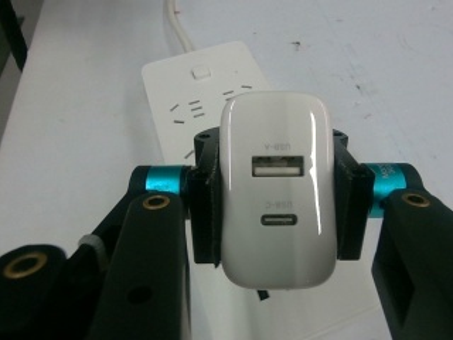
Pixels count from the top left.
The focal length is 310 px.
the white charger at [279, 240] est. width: 35 millimeters
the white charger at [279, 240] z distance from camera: 95 millimeters
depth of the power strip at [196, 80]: 225 millimeters
